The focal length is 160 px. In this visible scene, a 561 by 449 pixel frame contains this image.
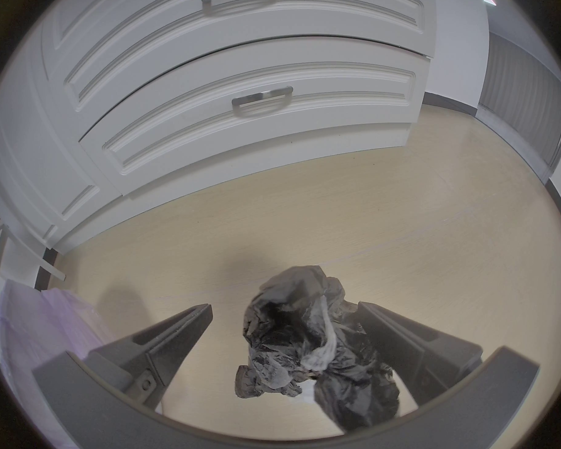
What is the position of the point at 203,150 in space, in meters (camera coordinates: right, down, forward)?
(-0.157, -0.151, 0.287)

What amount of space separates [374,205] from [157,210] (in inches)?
20.44

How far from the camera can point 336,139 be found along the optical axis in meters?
0.332

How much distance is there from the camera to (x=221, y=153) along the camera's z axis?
1.013ft

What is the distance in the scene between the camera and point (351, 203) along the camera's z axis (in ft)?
0.914

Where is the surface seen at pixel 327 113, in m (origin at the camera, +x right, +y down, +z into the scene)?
(0.095, -0.224, 0.275)

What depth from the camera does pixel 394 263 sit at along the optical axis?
0.665 ft

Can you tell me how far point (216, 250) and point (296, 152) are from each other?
27.1 cm

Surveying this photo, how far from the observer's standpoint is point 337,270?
0.214 m

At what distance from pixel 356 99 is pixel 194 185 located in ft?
1.350

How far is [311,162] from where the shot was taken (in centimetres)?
36.5

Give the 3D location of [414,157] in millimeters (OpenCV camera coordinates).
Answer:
(375, -190, 344)

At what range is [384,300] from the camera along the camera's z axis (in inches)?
6.95

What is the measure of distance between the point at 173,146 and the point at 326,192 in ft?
1.056

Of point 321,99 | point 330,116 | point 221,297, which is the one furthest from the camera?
point 330,116

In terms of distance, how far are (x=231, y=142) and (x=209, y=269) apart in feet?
0.799

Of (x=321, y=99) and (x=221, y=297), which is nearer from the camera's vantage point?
(x=221, y=297)

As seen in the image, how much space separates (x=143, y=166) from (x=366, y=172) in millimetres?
499

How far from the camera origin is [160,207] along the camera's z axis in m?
0.371

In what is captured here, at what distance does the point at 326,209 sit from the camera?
0.279 metres

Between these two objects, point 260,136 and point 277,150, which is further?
point 277,150

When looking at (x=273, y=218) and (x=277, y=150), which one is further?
(x=277, y=150)

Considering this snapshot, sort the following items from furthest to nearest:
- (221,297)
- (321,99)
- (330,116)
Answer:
(330,116)
(321,99)
(221,297)
